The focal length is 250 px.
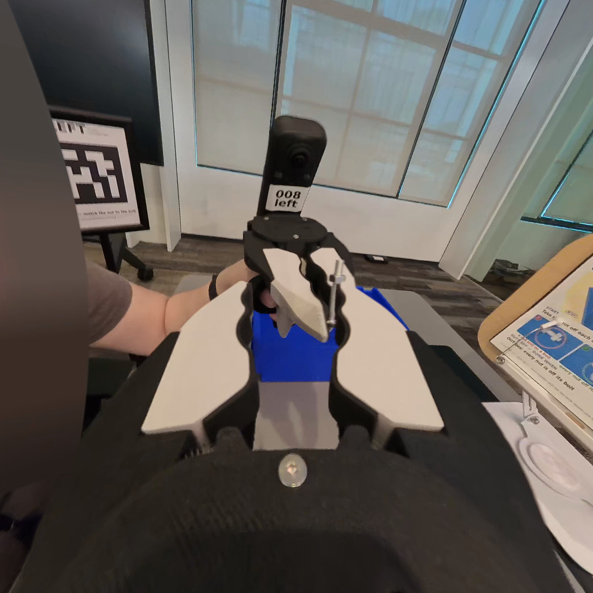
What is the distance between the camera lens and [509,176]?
260.9 cm

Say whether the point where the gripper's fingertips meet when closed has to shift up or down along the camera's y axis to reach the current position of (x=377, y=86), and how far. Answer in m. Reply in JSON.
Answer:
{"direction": "up", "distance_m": 2.019}

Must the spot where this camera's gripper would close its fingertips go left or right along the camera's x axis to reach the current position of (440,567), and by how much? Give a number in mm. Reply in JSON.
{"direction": "right", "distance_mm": 24}

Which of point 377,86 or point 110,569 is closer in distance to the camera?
point 110,569

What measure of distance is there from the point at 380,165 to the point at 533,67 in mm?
1597

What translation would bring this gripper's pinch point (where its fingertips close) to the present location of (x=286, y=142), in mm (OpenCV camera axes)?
(-7, -113, 49)

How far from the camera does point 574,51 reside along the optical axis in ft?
6.992

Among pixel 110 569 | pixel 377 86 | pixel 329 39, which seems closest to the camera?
pixel 110 569

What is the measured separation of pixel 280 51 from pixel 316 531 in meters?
3.054

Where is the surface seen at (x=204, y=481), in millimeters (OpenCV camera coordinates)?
(-18, 36, 49)

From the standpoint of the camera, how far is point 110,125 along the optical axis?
65.6 centimetres

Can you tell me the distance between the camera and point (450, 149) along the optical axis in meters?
2.788

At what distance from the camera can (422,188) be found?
298.2cm

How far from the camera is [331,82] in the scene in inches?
92.06

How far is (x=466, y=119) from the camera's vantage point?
265.2 centimetres

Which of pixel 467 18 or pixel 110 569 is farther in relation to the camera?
pixel 467 18

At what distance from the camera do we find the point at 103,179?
69.9 centimetres

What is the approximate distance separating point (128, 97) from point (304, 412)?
139.7 centimetres

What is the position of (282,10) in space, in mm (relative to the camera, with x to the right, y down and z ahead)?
(-116, -2351, 2046)

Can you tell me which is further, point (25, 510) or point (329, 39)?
point (329, 39)

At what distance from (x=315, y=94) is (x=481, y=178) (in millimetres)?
2121

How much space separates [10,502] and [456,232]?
12.845 ft

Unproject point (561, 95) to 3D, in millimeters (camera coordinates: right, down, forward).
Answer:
(2352, -1789, 2212)

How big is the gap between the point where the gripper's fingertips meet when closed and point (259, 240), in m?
0.090

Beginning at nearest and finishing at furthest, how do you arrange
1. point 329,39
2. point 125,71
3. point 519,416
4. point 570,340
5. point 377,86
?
1. point 570,340
2. point 519,416
3. point 125,71
4. point 329,39
5. point 377,86

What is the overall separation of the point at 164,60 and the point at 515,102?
334.0 cm

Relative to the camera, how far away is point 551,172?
3.065m
